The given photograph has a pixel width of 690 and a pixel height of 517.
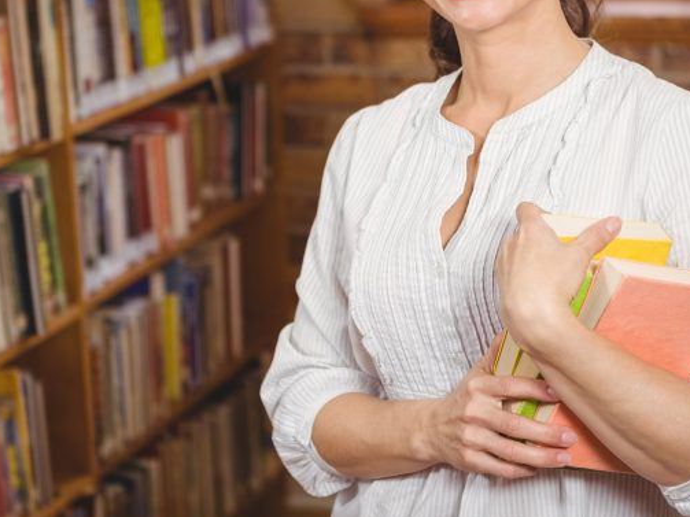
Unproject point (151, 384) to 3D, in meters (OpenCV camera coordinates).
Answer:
(-0.38, 0.25, 3.04)

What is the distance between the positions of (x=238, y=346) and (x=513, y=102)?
1.88m

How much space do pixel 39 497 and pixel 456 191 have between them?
138 cm

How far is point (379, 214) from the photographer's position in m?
1.61

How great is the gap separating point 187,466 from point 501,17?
1.88 meters

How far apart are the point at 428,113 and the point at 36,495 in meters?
1.33

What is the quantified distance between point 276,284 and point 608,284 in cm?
229

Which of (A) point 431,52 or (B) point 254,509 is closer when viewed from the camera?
(A) point 431,52

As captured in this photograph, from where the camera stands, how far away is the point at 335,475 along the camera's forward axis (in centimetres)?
163

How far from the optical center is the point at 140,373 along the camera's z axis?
3.00 metres

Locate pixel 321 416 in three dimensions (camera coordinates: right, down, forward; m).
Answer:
(-0.02, 0.17, 1.60)

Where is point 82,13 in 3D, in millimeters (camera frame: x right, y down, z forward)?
(-466, -437, 2700)

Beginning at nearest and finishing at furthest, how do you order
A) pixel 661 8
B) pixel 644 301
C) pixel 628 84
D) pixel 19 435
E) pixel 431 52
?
1. pixel 644 301
2. pixel 628 84
3. pixel 431 52
4. pixel 19 435
5. pixel 661 8

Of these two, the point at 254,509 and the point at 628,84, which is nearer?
the point at 628,84

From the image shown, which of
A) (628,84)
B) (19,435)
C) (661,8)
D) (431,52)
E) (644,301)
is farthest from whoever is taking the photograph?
(661,8)

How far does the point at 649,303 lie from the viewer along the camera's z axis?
4.10 ft

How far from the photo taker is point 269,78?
11.1 ft

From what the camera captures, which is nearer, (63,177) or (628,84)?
(628,84)

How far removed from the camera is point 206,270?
3254 mm

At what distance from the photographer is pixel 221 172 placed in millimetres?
3238

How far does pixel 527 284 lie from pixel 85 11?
1.64 meters

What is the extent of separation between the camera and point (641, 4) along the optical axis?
318cm

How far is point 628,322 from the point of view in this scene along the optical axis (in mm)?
1273
